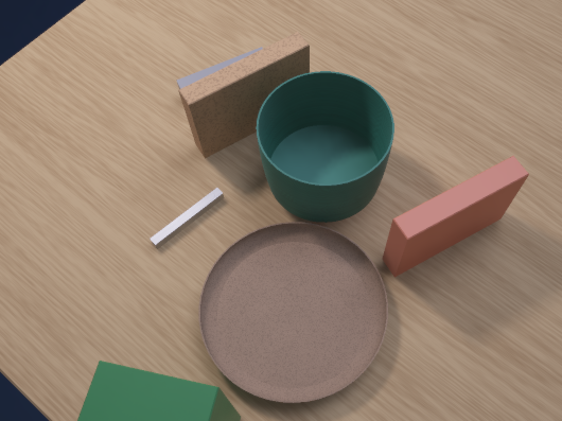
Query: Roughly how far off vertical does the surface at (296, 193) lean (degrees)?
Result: 2
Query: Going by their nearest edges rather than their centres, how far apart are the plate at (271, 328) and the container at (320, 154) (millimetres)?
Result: 9
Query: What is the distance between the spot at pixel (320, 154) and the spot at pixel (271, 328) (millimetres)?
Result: 179
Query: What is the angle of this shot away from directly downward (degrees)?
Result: 28
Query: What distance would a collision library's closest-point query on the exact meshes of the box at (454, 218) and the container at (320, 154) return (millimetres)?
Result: 46
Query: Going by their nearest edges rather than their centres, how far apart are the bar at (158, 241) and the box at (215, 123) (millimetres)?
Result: 40
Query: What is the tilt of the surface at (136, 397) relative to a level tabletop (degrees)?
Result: 0
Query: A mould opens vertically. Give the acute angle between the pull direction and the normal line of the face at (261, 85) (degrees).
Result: 90
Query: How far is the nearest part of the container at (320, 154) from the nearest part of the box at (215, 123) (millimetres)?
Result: 16
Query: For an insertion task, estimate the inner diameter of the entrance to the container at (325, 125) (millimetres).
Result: 113
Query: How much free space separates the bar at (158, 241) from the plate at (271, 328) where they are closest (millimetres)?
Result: 50
